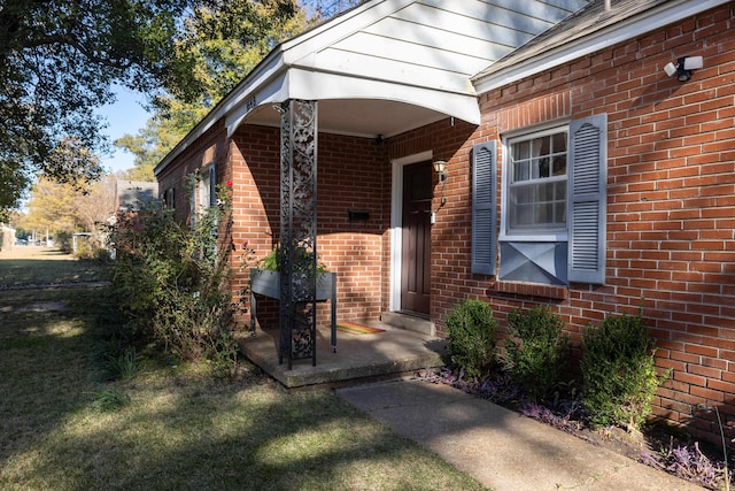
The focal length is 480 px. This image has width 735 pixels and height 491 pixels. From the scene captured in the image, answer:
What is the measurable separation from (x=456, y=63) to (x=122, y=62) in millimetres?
5655

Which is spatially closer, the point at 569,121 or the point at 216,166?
the point at 569,121

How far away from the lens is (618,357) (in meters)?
3.46

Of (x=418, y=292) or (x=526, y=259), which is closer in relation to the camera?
(x=526, y=259)

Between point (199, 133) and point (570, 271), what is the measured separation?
628cm

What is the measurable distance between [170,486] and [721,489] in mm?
3248

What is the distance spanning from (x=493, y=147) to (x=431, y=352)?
7.62 feet

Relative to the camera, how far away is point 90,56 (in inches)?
301

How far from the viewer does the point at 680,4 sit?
351 cm

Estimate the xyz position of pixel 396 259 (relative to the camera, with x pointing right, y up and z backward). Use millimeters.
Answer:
(440, -207, -7207)

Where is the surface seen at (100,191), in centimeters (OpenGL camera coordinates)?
(-2095, 424, -3766)

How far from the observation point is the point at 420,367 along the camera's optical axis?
511 centimetres

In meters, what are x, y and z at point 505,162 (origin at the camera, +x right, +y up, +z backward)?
(1.50, 0.89, -5.19)

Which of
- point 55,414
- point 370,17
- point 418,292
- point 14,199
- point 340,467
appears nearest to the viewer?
point 340,467

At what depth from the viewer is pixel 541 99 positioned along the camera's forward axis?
4.70 metres

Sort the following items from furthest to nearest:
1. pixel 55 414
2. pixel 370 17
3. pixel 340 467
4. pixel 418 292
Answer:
pixel 418 292 > pixel 370 17 > pixel 55 414 > pixel 340 467

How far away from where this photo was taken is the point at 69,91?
8836mm

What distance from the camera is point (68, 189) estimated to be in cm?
3803

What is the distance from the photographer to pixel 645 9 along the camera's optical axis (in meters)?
3.70

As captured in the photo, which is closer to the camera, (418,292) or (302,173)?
(302,173)

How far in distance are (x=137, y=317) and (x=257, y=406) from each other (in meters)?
2.34

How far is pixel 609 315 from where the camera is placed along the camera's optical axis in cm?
398

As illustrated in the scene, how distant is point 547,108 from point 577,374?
2.49 meters
